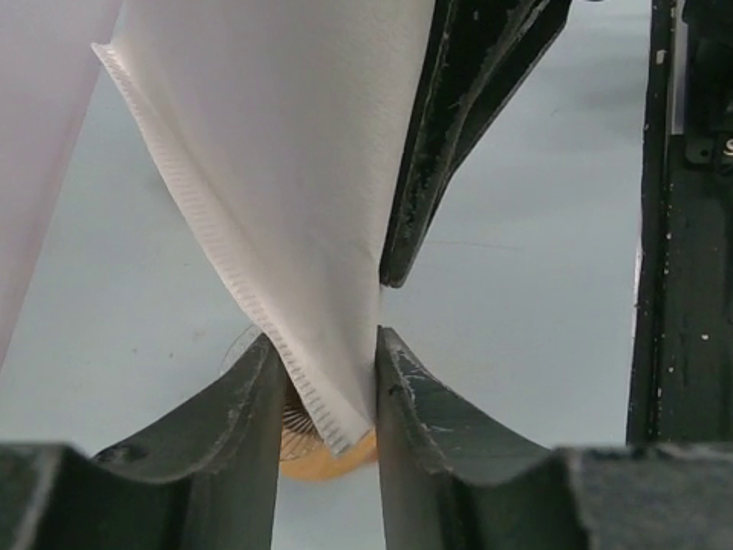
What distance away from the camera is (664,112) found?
569 mm

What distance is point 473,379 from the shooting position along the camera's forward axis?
54.5 centimetres

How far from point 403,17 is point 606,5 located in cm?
61.7

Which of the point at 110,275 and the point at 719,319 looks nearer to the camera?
the point at 719,319

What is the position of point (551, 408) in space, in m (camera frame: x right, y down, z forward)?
(0.157, 0.114, 0.519)

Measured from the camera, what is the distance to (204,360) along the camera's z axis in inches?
25.00

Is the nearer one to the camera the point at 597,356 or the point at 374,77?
the point at 374,77

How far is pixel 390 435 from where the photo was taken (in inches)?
4.13

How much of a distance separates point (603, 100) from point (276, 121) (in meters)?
0.550

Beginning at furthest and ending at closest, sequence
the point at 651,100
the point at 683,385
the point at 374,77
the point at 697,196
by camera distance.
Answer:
the point at 651,100, the point at 697,196, the point at 683,385, the point at 374,77

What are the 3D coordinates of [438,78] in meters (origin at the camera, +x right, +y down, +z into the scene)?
(0.013, -0.034, 0.105)

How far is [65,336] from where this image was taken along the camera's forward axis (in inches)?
27.69

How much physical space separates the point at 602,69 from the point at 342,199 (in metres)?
0.567

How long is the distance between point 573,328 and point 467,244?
4.92 inches

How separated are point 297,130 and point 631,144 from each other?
0.530m

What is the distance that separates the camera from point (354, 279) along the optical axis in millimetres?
127

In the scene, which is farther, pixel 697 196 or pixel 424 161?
pixel 697 196

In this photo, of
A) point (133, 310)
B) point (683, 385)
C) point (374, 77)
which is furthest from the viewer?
point (133, 310)

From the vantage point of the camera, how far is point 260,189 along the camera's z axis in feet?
0.414

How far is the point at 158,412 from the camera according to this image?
632mm

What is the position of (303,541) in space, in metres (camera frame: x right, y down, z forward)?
(-0.058, 0.244, 0.547)

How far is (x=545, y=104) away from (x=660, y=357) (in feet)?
0.875

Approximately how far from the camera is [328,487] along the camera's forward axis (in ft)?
1.817
